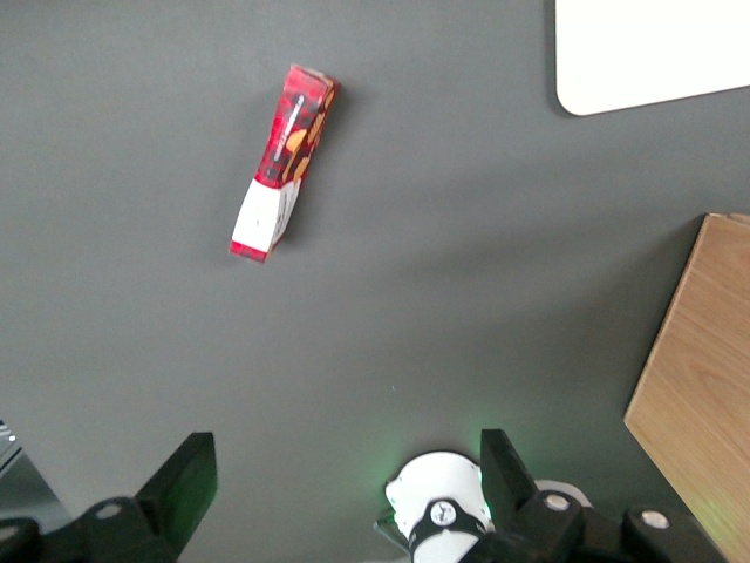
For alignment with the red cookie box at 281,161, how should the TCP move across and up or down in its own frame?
left by 9.3 cm, then up by 13.4 cm
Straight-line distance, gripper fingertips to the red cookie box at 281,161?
40.5 cm
